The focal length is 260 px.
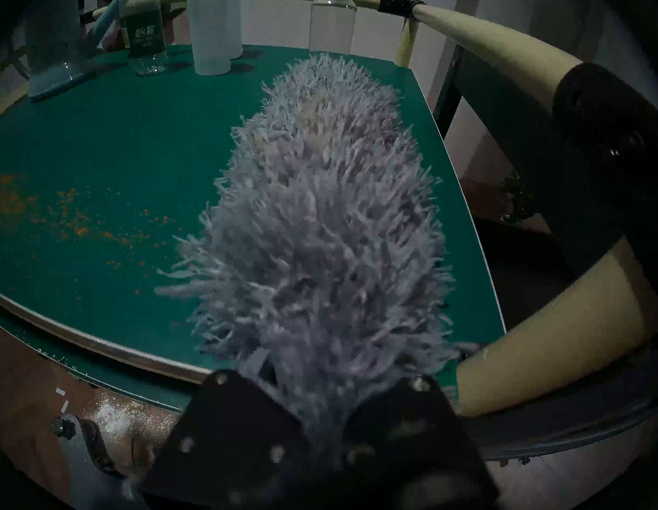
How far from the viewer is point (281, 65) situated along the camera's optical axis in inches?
14.99

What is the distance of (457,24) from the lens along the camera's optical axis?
17.5 cm

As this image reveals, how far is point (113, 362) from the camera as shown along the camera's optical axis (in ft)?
0.38

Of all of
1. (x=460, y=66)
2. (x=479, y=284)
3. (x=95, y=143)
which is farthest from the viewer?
(x=460, y=66)

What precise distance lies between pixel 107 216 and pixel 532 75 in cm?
24.4

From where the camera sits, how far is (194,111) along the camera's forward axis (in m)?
0.26

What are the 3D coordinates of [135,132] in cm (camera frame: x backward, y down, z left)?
(-22.0, -11.9, 18.6)

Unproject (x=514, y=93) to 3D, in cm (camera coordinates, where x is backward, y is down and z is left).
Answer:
(-15.2, -10.8, -12.5)

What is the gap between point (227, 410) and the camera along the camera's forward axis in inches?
2.49

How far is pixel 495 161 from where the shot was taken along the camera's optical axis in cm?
162.5

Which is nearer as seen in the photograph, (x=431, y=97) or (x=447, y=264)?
(x=447, y=264)

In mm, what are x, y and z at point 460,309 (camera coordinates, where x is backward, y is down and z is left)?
(-141, 30, -72)

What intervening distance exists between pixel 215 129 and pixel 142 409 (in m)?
0.89

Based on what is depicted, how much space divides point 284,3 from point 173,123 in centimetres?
139.8

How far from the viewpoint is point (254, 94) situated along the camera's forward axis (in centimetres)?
29.7

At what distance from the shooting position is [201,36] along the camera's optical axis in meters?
0.29

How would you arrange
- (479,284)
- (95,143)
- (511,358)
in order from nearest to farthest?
1. (511,358)
2. (479,284)
3. (95,143)

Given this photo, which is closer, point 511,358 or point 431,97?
point 511,358

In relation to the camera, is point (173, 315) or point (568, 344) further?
point (173, 315)

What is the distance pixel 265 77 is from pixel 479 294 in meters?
0.38

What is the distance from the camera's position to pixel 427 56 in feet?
3.61

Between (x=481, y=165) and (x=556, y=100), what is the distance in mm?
1919

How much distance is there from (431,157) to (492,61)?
0.11 m
